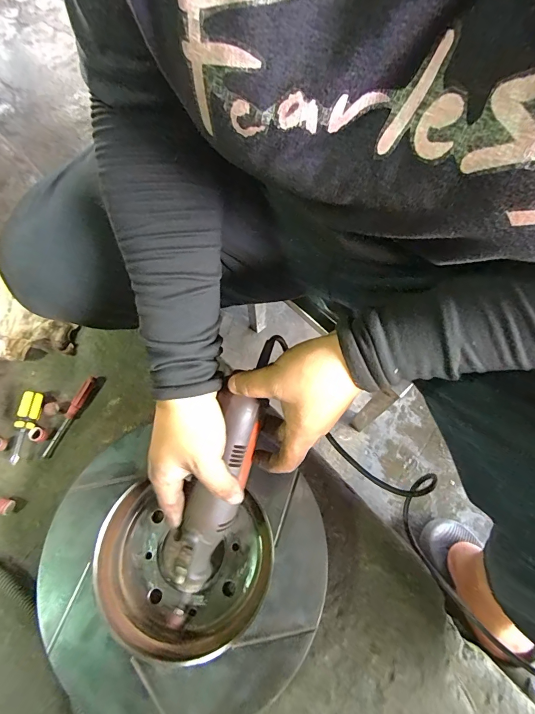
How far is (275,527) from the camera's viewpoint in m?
0.344

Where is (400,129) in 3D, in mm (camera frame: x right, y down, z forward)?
(55, -93, 152)

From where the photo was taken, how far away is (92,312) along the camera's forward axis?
1.228 feet

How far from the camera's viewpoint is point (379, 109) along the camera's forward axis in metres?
0.153

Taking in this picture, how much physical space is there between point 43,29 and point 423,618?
172.5cm

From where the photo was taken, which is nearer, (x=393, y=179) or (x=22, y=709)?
(x=393, y=179)

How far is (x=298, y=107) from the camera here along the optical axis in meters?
0.153

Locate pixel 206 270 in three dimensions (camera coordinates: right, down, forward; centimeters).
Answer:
(-4.9, -6.9, 29.3)

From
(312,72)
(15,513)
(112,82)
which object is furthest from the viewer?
(15,513)

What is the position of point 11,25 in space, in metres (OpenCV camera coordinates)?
(-0.822, -1.063, 1.183)

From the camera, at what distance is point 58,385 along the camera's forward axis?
451 millimetres

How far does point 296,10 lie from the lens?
13.2 centimetres

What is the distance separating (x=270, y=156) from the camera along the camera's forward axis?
0.599ft

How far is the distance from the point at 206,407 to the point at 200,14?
0.744 ft

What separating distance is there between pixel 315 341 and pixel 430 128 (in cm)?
14.2

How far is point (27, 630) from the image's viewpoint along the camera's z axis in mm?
359

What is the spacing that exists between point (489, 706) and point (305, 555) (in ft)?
0.701

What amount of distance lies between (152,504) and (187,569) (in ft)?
0.325

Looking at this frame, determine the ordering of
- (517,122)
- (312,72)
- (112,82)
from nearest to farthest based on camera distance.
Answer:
(517,122)
(312,72)
(112,82)

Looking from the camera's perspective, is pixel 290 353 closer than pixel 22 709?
Yes

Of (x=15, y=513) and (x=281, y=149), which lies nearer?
(x=281, y=149)

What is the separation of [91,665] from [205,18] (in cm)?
43.8

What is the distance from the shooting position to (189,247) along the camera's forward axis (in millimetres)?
279
